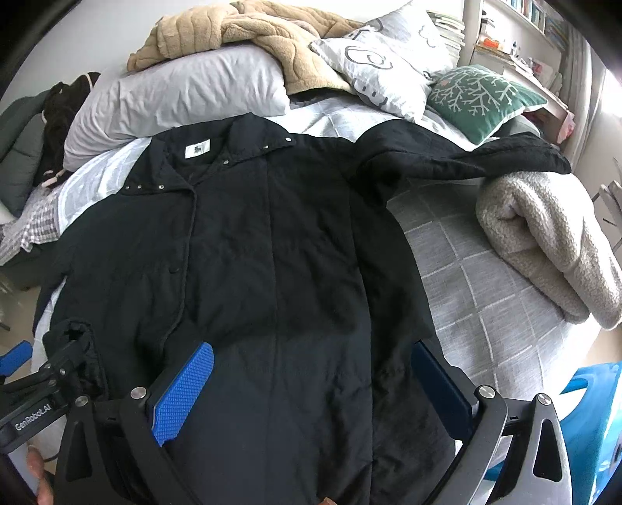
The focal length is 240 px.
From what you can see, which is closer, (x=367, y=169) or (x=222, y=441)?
(x=222, y=441)

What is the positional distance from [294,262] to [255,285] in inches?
2.01

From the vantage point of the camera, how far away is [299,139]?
0.42 meters

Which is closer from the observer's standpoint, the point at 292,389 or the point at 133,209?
the point at 292,389

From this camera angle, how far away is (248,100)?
17.31 inches

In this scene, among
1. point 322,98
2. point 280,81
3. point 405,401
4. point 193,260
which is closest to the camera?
point 405,401

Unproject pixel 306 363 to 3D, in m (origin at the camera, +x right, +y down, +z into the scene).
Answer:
(-0.006, 0.079, 0.196)

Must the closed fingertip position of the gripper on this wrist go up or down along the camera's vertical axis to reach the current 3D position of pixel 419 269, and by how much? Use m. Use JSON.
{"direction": "up", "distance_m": 0.039}

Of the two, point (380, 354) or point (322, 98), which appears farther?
point (322, 98)

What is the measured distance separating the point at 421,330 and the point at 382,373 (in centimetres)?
5.6

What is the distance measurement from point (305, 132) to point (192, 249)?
0.38 m

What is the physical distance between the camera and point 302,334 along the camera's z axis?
0.20 meters

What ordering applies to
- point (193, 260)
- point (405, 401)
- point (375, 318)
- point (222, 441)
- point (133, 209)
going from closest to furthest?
point (222, 441) → point (405, 401) → point (375, 318) → point (193, 260) → point (133, 209)

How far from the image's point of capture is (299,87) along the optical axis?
44.9 cm

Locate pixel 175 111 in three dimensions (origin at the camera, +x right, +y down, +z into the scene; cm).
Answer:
(-34.5, -40.1, 42.5)

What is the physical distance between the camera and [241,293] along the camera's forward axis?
252mm

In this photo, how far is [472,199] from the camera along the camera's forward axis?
29.4 centimetres

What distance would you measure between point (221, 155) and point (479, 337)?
1.641 ft

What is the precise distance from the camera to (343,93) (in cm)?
58.9

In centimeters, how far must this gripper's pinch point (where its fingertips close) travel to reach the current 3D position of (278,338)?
7.8

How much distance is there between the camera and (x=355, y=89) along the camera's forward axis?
50.9cm

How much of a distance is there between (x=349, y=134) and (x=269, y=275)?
1.286 ft

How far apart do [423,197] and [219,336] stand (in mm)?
324

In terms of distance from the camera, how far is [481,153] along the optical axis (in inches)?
8.48

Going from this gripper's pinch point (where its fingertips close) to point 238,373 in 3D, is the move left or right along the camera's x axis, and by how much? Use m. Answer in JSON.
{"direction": "left", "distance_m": 0.063}

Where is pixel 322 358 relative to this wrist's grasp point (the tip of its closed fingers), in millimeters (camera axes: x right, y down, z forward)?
(7, 40, 70)

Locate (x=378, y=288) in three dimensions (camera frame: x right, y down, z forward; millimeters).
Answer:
(69, 18, 248)
